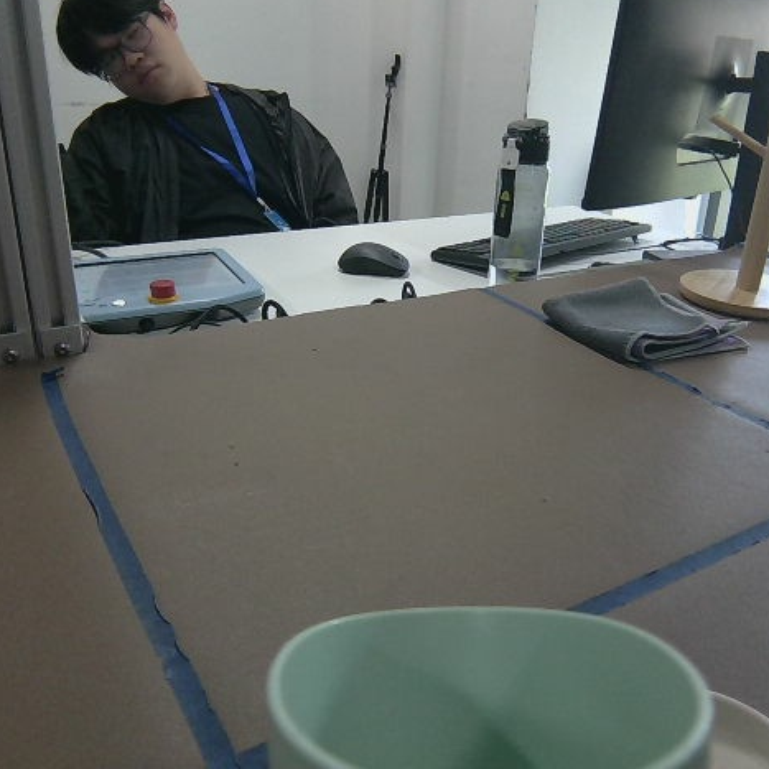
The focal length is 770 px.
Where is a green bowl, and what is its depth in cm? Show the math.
Pixel: (438, 687)
Opposite edges: (267, 688), (705, 688)
Apparent size = 705 - 267 = 438 px
Actual size ≈ 8.6 cm
Distance = focal length * actual size / apparent size = 770 * 8.6 / 438 = 15.1 cm
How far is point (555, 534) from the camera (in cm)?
38.1
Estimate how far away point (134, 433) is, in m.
0.46
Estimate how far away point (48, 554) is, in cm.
34.8
